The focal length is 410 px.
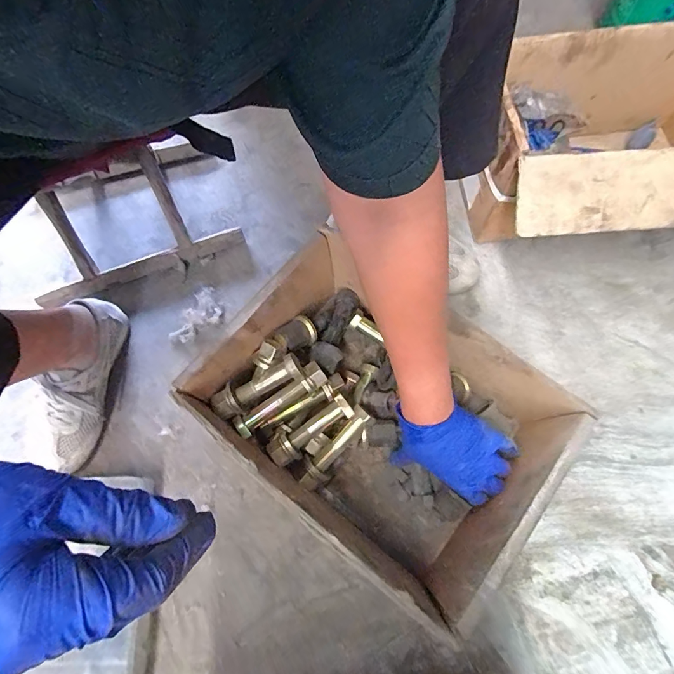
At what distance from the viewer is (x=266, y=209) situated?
718 millimetres

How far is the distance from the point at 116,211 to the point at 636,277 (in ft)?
2.915

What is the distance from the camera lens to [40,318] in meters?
0.509

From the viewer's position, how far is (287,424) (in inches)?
21.66

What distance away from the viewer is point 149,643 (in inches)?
20.20

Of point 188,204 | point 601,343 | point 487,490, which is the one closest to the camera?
point 487,490

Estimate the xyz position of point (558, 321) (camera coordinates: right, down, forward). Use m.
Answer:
(0.348, -0.024, 0.639)

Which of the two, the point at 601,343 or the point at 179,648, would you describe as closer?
the point at 179,648

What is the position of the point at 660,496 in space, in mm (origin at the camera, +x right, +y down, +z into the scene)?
(443, 218, 557)

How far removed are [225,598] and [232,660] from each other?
0.228ft

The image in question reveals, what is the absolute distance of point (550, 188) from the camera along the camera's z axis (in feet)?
1.658

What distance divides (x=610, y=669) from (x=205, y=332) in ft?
2.281

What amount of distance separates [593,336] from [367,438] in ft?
1.290

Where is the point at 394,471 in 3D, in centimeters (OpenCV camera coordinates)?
(7.9, 18.6, 56.4)

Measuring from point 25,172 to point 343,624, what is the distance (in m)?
0.623

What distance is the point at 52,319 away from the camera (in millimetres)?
519

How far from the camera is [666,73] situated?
625 mm

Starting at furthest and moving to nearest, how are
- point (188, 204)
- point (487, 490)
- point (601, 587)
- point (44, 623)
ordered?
1. point (188, 204)
2. point (601, 587)
3. point (487, 490)
4. point (44, 623)

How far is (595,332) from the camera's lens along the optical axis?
632 mm

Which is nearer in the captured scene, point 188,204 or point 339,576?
point 339,576

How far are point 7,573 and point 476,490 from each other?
437 millimetres

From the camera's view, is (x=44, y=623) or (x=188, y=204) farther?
(x=188, y=204)

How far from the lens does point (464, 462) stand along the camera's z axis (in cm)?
46.1
